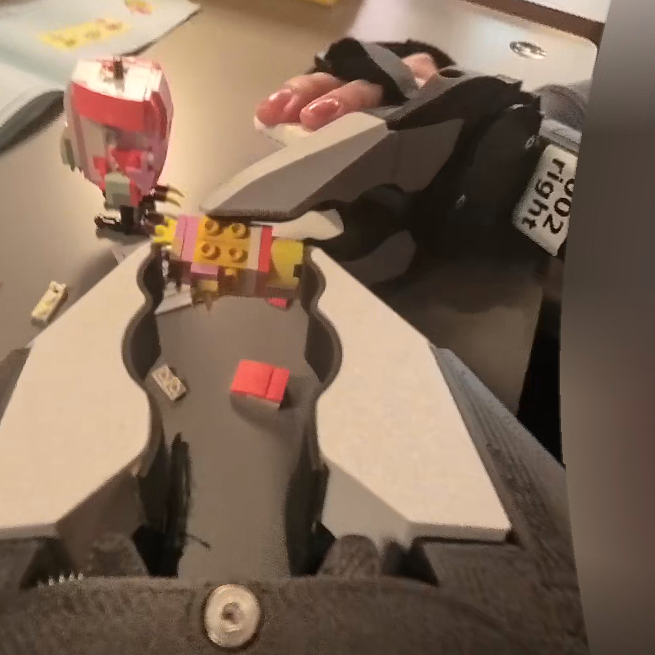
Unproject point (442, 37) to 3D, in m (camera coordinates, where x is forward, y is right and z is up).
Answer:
(0.481, 0.111, 0.292)

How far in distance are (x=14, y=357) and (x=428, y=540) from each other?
0.077 meters

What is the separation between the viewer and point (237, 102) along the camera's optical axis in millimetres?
347

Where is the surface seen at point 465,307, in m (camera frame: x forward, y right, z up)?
(0.284, 0.075, 0.013)

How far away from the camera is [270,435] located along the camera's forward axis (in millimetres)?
212

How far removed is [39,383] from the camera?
77 millimetres

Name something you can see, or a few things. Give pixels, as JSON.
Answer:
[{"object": "grey table", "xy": [284, 79]}]

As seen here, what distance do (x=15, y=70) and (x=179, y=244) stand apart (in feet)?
0.965

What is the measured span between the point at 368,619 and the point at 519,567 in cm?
2.3

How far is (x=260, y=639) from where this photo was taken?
0.051m

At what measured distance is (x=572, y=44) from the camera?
523 mm

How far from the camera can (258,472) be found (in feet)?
0.661

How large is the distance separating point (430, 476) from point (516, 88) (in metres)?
0.167

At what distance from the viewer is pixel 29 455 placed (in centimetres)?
6.5

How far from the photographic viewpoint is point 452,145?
180 mm
